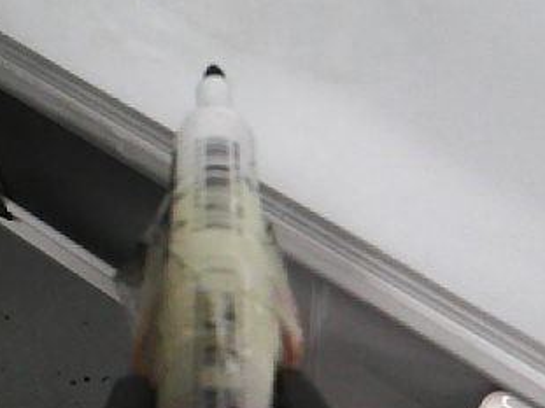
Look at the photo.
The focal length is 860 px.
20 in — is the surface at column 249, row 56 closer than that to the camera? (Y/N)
Y
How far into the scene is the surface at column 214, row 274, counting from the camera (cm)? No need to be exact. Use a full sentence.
The z-distance from the camera to the surface at column 214, row 274 is 11 cm.
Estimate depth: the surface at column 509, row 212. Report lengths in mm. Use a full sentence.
Measured from the camera, the surface at column 509, row 212 is 256 mm away.
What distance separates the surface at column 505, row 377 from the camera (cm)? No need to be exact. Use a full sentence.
Looking through the camera, the surface at column 505, row 377 is about 28 cm away.
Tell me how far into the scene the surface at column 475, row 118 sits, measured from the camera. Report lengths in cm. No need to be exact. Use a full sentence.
The surface at column 475, row 118 lies at roughly 25 cm from the camera.
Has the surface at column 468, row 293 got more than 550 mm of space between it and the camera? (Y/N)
N
